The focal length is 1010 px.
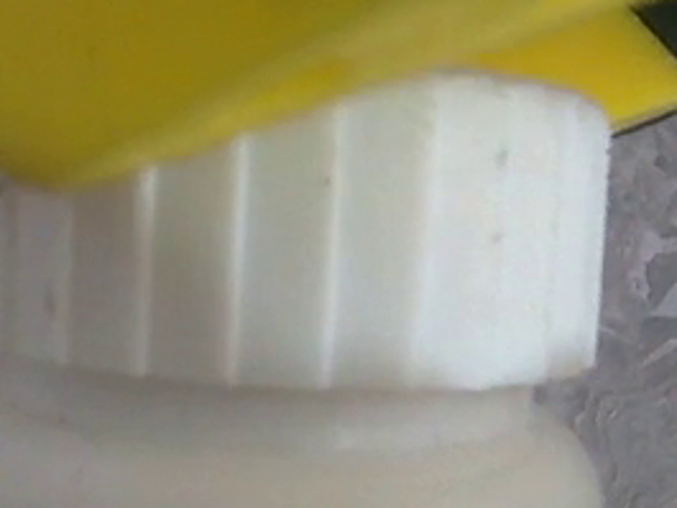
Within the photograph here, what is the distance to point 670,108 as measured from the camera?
110 mm

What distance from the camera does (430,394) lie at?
0.06 meters

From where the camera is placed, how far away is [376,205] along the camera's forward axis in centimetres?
5.1

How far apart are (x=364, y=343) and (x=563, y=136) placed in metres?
0.02

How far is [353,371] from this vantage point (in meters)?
0.05

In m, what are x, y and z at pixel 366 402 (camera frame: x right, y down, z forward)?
(0.001, 0.008, 0.053)

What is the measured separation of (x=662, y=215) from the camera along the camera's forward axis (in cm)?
47.3

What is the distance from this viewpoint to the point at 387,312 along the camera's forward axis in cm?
5.1

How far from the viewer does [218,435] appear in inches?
2.03

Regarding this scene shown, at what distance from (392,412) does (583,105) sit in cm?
2.2

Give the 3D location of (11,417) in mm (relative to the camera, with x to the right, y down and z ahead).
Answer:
(-18, 9, 54)

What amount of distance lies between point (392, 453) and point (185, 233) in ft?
0.05

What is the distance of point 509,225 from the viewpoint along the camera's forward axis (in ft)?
0.18

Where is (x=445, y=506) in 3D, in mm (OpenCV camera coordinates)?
(5, 13, 53)

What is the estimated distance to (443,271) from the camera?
0.172 feet

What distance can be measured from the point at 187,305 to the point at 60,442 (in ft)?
0.04
